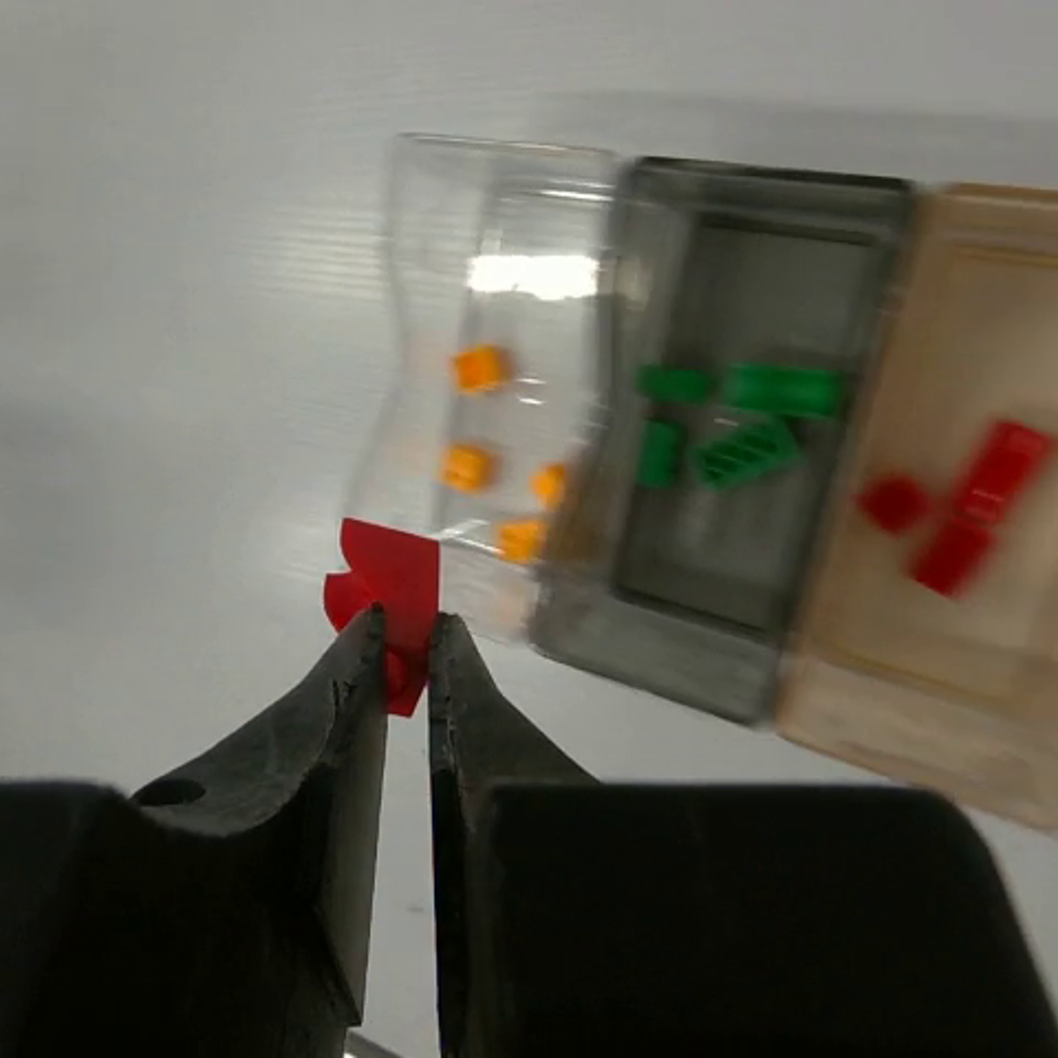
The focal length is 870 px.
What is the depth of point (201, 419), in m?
0.427
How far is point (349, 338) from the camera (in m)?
0.380
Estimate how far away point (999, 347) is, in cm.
27.0
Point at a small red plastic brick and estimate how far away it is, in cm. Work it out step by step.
Pixel: (895, 501)
Opposite edges: (874, 481), (915, 521)
Span in pixels = √((915 - 874)² + (521 - 481)²) = 57 px
Real span ≈ 1.8 cm
Depth = focal length · real span / span in pixels = 870 · 1.8 / 57 = 27.5 cm
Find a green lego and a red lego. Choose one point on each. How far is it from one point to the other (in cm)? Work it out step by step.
Green lego: at (754, 450), depth ≈ 29.9 cm
Red lego: at (1012, 452), depth ≈ 26.3 cm
Difference in the image plane ≈ 6.7 cm
Depth difference = 29.9 - 26.3 = 3.6 cm
Total distance = √(difference in the image plane² + depth difference²) = √(6.7² + 3.6²) = 7.6 cm
